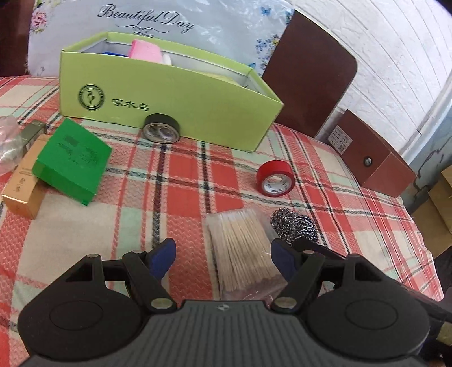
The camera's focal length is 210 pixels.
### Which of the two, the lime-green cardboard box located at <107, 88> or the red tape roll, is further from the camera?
red tape roll

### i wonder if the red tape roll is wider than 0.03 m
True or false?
true

